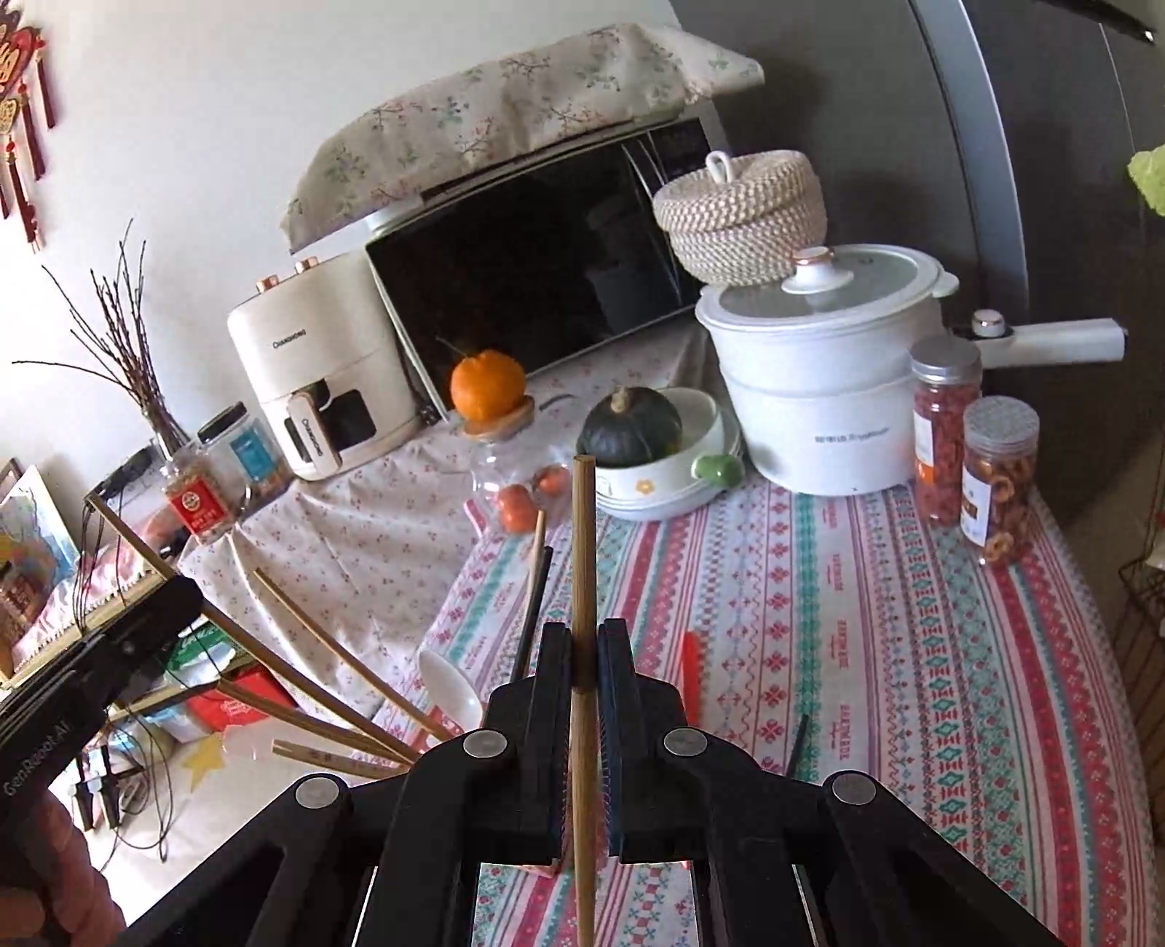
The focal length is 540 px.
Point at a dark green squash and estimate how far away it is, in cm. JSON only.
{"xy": [633, 429], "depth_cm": 51.9}
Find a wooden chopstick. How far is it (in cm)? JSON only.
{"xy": [584, 613], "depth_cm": 12.7}
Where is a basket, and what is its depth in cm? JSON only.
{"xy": [737, 218], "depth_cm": 41.7}
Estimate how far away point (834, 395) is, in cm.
39.3
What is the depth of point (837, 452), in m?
0.424
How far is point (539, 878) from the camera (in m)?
0.278
